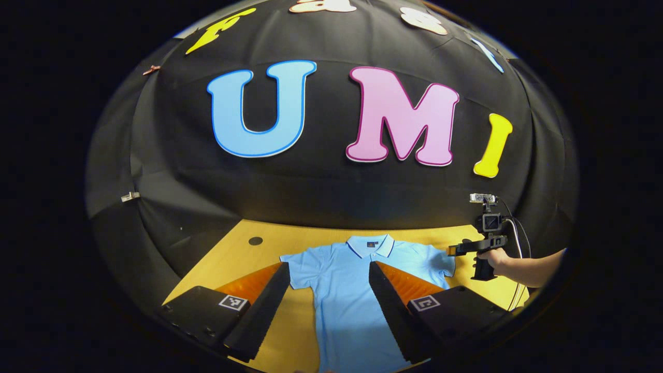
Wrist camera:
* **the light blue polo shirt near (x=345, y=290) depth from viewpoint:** 349 mm.
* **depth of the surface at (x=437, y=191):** 514 mm.
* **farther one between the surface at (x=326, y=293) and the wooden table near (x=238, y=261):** The wooden table near (x=238, y=261).
